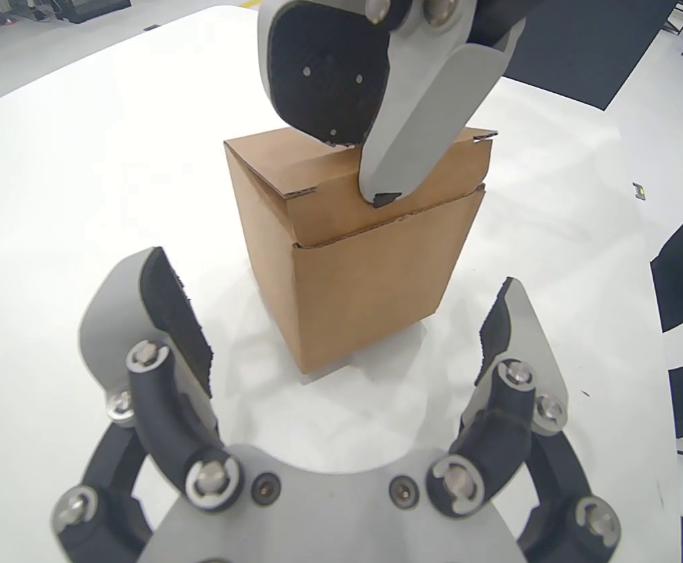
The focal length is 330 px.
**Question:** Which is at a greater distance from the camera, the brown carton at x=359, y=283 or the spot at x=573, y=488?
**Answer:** The brown carton at x=359, y=283 is further away.

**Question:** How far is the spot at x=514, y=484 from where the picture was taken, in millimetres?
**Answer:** It's 147 millimetres away.

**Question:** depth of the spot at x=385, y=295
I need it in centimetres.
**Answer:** That's 14.2 centimetres.

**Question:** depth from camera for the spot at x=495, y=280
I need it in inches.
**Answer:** I'd say 8.5 inches.

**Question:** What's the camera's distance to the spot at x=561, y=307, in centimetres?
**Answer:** Approximately 20.8 centimetres.

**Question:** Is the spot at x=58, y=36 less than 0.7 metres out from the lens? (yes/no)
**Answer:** No

